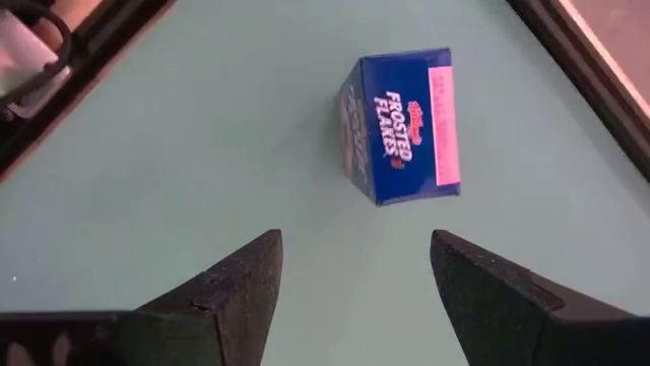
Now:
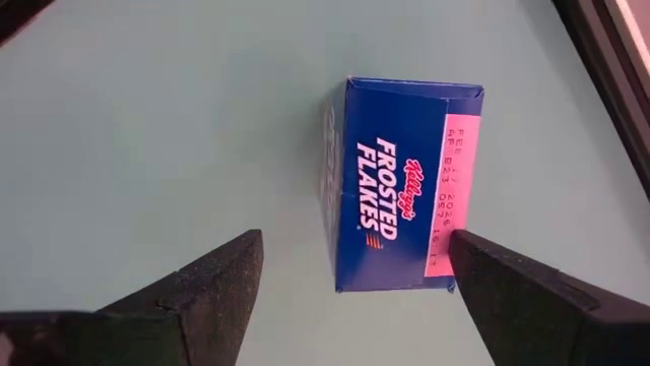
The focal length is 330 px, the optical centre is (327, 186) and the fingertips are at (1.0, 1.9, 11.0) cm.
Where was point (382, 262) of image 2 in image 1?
[405, 178]
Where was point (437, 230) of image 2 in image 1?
[439, 149]
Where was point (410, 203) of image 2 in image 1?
[417, 132]
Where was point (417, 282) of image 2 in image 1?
[432, 189]
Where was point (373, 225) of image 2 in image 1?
[394, 151]
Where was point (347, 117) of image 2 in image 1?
[365, 82]
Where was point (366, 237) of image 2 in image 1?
[390, 162]
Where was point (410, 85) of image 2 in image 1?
[401, 55]
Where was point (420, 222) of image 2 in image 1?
[426, 145]
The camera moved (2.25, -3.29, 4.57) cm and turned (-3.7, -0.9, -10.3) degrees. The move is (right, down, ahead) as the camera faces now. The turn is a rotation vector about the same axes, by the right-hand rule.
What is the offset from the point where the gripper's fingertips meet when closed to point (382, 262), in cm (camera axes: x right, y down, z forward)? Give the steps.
Same point in image 1: (405, 178)
Lens distortion: small
With the camera's turn undone = (405, 178) rotated by (3.7, 0.9, 10.3) degrees = (413, 171)
Disparity in y = 171 - 262 = -91 px
Pixels from centre = 171 - 186 = -15 px
Depth = (focal length * move down - pixels from centre * move ahead) / disparity = (330 * (-3.29) - (-15) * 4.57) / (-91) = (-1085.7 - (-68.55)) / (-91) = -1017.15 / (-91) = 11.2 cm
Right of the camera = (x - centre x) * depth / focal length = (382 - 327) * 11.2 / 330 = 1.9 cm
Down from the camera = (y - centre y) * depth / focal length = (262 - 186) * 11.2 / 330 = 2.6 cm
Offset = (right, down, depth) - fingertips = (1.9, 2.6, 11.2) - (1.0, 1.9, 11.0) = (0.9, 0.7, 0.2) cm
Between the fingers? yes
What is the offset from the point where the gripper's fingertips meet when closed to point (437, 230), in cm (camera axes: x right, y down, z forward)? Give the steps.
Same point in image 1: (439, 149)
Lens distortion: small
With the camera's turn undone = (439, 149) rotated by (3.7, 0.9, 10.3) degrees = (452, 149)
Disparity in y = 149 - 230 = -81 px
Pixels from centre = 149 - 186 = -37 px
Depth = (focal length * move down - pixels from centre * move ahead) / disparity = (330 * (-3.29) - (-37) * 4.57) / (-81) = (-1085.7 - (-169.09)) / (-81) = -916.61 / (-81) = 11.3 cm
Right of the camera = (x - centre x) * depth / focal length = (437 - 327) * 11.3 / 330 = 3.8 cm
Down from the camera = (y - centre y) * depth / focal length = (230 - 186) * 11.3 / 330 = 1.5 cm
Offset = (right, down, depth) - fingertips = (3.8, 1.5, 11.3) - (1.0, 1.9, 11.0) = (2.8, -0.4, 0.3) cm
Between the fingers? maybe
